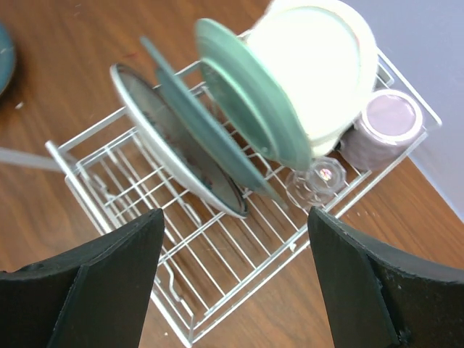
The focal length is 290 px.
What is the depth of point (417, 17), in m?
0.364
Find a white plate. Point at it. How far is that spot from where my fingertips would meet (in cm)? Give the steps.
Where the fingertips would meet: at (235, 212), depth ≈ 14.9 cm
White plate: at (156, 130), depth ≈ 20.5 cm
Forward = object depth - fingertip depth = 20.5 - 14.9 = 5.6 cm
Right of the fingertips ≈ -5.7 cm
Down from the fingertips ≈ -5.3 cm
Straight-line distance = √(forward² + right² + down²) = √(5.6² + (-5.7)² + (-5.3)²) = 9.6 cm
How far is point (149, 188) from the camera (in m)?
0.424
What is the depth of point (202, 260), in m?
0.411
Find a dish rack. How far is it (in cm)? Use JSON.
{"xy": [218, 257], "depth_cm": 41.5}
